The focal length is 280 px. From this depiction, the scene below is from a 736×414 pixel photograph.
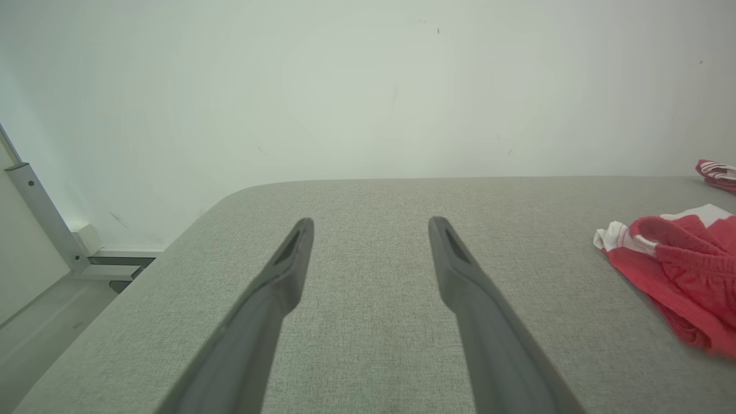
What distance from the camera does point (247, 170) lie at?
719 mm

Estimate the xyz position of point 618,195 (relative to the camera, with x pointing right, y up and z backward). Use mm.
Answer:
(381, 18, -415)

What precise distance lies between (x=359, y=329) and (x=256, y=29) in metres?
0.631

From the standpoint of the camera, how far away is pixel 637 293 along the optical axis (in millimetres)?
246

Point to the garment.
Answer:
(685,271)

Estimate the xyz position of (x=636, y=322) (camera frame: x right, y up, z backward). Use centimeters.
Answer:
(22.8, -9.7, -22.3)

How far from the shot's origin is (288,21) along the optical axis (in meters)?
0.580

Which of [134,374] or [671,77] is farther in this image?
[671,77]

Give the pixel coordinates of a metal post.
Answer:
[37,213]

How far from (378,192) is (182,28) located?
558mm

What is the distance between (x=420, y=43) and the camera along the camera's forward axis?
586mm

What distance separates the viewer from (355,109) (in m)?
0.647

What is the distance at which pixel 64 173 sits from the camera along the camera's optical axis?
742 millimetres

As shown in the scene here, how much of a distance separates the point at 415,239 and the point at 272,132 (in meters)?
0.495

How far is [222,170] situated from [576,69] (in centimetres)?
85.2

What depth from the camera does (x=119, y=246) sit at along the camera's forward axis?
2.756ft

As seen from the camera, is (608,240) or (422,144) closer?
(608,240)

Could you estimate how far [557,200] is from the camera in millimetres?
404

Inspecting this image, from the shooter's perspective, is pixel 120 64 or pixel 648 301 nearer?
pixel 648 301
